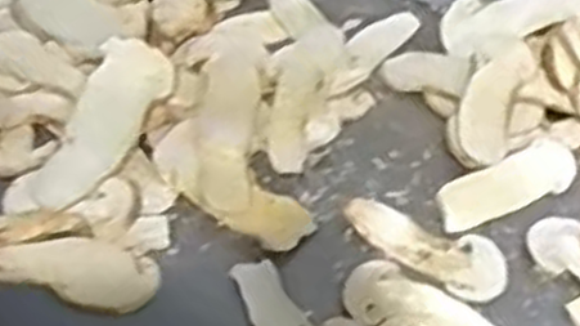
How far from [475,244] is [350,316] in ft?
0.25

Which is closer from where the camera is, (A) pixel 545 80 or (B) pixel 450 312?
(B) pixel 450 312

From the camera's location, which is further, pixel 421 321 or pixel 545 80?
pixel 545 80

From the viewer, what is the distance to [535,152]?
20.24 inches

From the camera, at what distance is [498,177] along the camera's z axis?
50.7cm

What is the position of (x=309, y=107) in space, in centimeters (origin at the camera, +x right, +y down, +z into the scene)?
(1.0, -2.9, 52.8)

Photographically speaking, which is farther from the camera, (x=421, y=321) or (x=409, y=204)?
(x=409, y=204)

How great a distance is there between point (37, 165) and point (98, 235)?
0.05 meters

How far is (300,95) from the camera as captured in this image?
53.0 centimetres

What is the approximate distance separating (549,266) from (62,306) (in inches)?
9.31

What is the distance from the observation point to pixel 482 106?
0.52 meters

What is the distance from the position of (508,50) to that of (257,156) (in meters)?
0.14

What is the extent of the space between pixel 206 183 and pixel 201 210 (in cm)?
1.5

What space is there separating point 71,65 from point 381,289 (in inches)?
7.86

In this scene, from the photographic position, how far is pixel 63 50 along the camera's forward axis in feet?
1.76

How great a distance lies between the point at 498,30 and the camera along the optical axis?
1.779 ft

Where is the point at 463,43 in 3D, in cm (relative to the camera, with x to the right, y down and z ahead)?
(9.5, -6.5, 55.5)

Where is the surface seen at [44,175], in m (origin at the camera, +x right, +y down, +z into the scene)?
(-0.120, 0.007, 0.499)

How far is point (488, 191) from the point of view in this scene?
506mm

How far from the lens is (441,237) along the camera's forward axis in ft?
1.63

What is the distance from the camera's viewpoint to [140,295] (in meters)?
0.48
